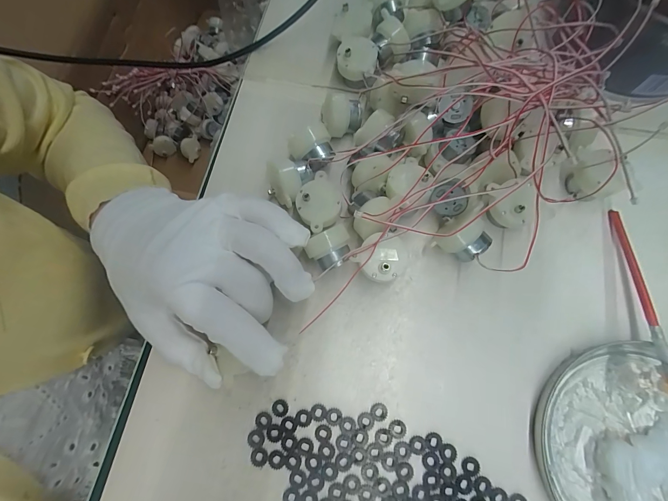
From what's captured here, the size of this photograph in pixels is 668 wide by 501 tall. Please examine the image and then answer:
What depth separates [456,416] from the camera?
20.4cm

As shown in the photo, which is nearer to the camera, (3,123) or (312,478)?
(312,478)

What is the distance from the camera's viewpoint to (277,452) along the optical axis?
20.1cm

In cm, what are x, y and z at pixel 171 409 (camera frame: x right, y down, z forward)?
(-10.7, 10.5, 20.8)

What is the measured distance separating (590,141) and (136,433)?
0.377 m

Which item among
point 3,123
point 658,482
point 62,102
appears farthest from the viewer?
point 62,102

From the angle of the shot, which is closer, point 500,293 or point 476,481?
point 476,481

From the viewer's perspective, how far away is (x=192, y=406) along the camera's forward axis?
0.208 metres

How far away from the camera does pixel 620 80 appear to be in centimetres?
24.8

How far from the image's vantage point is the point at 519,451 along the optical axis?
19.8cm

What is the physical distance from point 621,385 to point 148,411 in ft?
1.012

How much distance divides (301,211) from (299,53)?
0.171m

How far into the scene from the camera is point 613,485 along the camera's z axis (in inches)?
7.41

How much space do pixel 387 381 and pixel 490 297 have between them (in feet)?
0.307

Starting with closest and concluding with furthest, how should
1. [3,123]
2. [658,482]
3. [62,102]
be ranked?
[658,482], [3,123], [62,102]

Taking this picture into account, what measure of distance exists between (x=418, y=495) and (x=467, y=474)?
0.032m

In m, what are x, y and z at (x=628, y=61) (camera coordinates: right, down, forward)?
(0.215, -0.138, 0.233)

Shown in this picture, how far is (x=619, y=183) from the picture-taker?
0.715 feet

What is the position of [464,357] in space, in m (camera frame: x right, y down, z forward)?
(0.088, 0.072, 0.215)

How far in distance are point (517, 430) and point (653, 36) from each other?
275 mm

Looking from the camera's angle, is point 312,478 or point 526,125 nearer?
point 312,478

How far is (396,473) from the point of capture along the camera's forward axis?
19.6 centimetres

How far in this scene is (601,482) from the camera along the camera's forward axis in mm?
192
